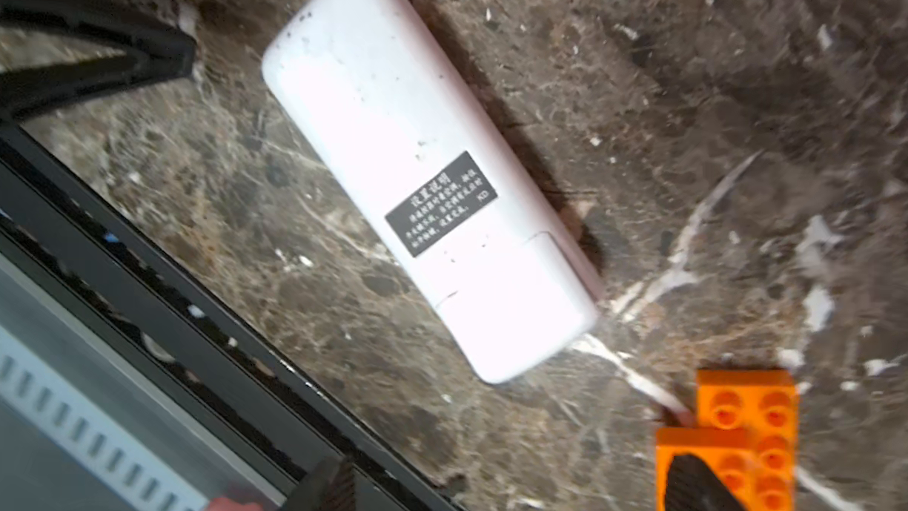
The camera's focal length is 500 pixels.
Operator: Give the distance from the end effector fingertips to the black printed label.
Robot: 0.088 metres
Operator: Sideways, where's the studded orange toy brick near (x=742, y=400) compared to the fingertips?
Robot: right: 0.083 metres
Operator: how far ahead of the gripper tips is the studded orange toy brick near (x=742, y=400) along its axis
Robot: 0.063 metres
